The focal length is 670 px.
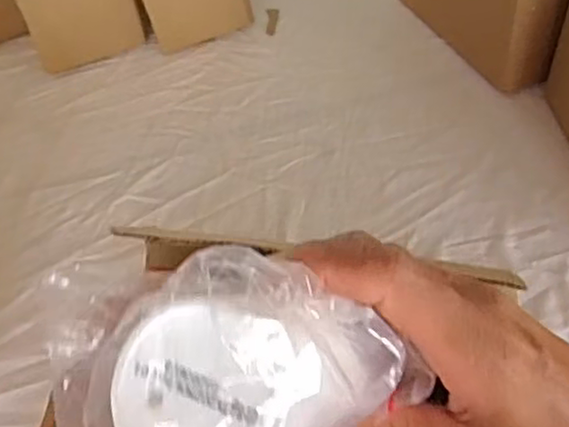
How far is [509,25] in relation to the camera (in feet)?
1.610

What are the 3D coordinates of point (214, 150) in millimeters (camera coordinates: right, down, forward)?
(-56, -52, 541)

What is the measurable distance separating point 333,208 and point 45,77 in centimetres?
30.1

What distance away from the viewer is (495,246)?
46.3 cm

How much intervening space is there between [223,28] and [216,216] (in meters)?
0.218

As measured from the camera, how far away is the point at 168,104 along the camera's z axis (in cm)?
57.7

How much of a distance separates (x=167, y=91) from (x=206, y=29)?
0.079 meters

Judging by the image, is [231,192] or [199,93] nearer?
[231,192]

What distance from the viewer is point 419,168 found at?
508mm

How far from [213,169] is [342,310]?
14.97 inches

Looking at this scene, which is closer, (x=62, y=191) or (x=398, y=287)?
(x=398, y=287)

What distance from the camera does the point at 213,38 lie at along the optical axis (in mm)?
630

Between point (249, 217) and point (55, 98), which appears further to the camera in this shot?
point (55, 98)

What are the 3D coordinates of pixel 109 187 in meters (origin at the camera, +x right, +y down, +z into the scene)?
(-0.136, -0.021, 0.535)

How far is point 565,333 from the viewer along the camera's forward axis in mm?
423

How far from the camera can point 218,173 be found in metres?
0.526

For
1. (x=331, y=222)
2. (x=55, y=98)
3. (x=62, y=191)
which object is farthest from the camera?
(x=55, y=98)

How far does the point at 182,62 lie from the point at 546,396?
488 millimetres

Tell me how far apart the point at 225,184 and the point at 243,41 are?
17.4cm

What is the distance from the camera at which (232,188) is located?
516 mm

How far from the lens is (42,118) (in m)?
0.583

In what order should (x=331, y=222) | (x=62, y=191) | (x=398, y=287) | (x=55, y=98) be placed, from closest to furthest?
(x=398, y=287)
(x=331, y=222)
(x=62, y=191)
(x=55, y=98)

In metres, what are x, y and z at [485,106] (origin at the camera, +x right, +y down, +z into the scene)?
(0.170, -0.091, 0.545)
